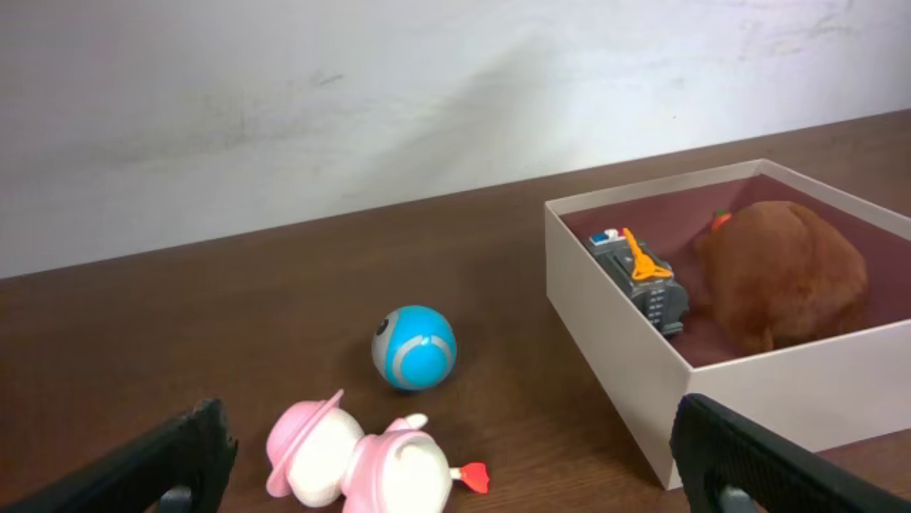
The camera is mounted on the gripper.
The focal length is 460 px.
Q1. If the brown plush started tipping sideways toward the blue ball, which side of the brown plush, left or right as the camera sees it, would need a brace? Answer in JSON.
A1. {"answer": "left"}

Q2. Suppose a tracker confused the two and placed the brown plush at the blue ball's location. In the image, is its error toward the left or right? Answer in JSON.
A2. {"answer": "left"}

